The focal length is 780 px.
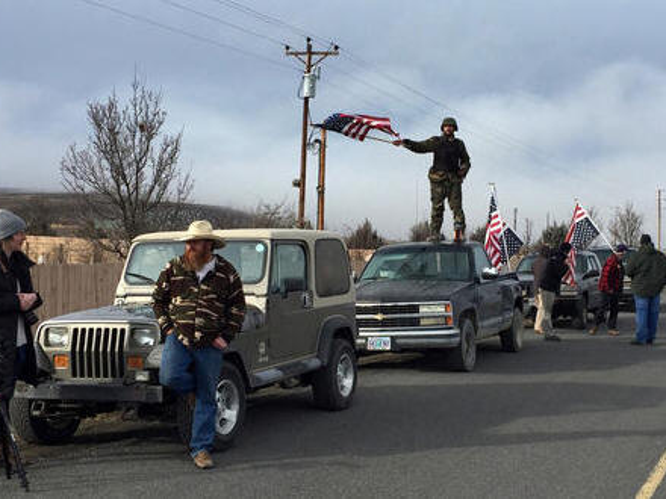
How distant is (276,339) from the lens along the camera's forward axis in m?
7.40

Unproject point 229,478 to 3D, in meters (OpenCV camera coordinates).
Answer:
(-0.76, 1.70, 5.83)

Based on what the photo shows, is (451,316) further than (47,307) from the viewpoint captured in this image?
No

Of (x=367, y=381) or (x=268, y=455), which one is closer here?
(x=268, y=455)

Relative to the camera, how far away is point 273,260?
301 inches

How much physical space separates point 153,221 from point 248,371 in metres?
15.9

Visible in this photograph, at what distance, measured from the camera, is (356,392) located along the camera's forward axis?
966 cm

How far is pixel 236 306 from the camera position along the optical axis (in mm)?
6082

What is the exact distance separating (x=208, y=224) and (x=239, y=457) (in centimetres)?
195

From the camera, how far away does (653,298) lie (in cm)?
1450

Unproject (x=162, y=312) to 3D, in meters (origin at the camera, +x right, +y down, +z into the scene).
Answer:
(-1.30, 0.48, 6.06)

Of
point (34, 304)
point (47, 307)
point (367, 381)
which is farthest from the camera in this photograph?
point (47, 307)

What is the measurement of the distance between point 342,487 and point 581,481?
69.0 inches

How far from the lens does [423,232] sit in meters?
40.1

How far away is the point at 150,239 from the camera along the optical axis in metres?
8.04

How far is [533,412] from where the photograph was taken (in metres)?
8.26

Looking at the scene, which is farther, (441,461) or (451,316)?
(451,316)

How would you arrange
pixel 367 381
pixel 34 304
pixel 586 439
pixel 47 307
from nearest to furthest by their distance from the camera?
pixel 34 304, pixel 586 439, pixel 367 381, pixel 47 307

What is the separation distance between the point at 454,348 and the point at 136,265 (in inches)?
195

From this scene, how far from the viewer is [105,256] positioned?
25.0 metres

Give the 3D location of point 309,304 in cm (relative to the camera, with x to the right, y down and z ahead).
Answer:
(-24, 56, 799)

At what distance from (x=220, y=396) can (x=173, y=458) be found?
2.00ft

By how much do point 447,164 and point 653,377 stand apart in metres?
5.23
